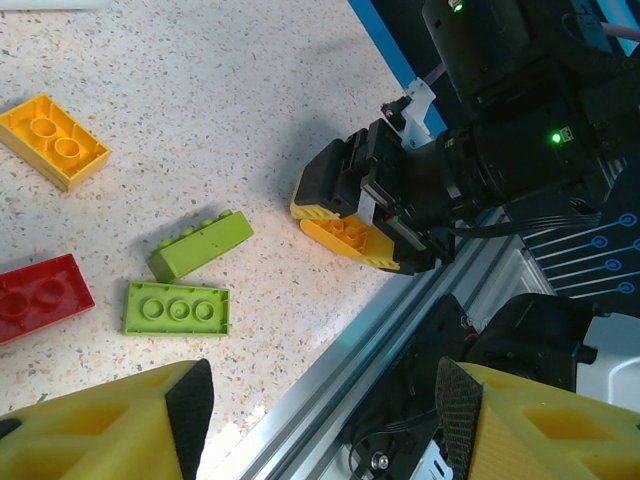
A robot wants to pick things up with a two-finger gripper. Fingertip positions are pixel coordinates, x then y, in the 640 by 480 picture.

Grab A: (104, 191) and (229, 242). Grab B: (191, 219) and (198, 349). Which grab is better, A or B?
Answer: B

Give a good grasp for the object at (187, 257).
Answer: [[124, 256], [247, 302]]

